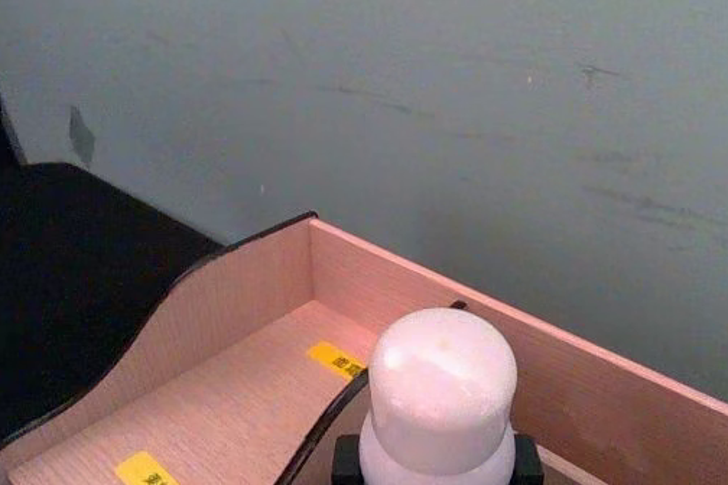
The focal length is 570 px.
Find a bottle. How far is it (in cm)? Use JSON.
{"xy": [435, 435], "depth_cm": 12.6}
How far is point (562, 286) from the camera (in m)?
0.34
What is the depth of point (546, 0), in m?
0.28
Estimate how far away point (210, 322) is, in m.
0.29
